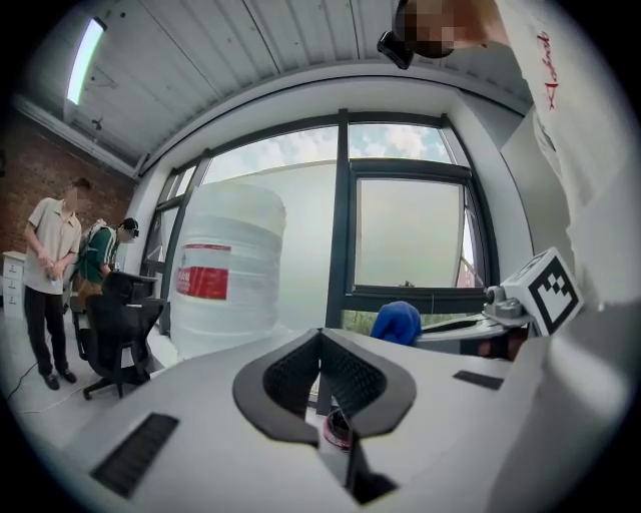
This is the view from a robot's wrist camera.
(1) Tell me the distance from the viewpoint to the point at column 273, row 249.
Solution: Around 33.3 cm.
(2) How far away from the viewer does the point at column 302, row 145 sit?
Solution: Around 116.5 cm.
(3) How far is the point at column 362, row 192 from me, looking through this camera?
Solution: Around 98.5 cm.
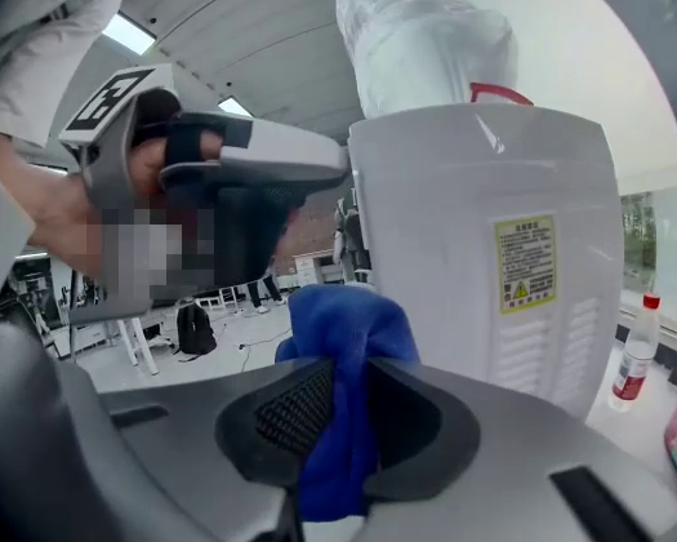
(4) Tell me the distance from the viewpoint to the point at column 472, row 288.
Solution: Around 12.5 cm.
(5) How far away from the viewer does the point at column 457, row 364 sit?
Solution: Around 13.5 cm.
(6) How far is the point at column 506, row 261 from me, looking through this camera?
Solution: Around 11.6 cm.
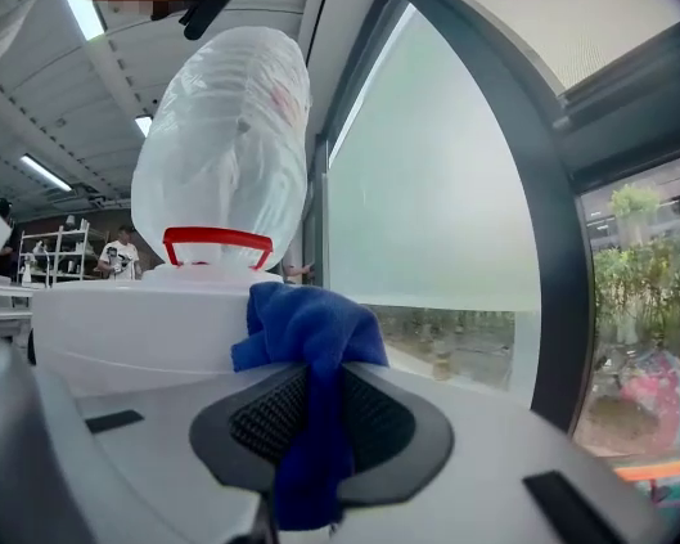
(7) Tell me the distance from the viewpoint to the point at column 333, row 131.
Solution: Around 177.5 cm.
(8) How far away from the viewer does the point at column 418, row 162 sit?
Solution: Around 66.4 cm.
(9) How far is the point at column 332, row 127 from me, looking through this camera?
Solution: Around 178.9 cm.
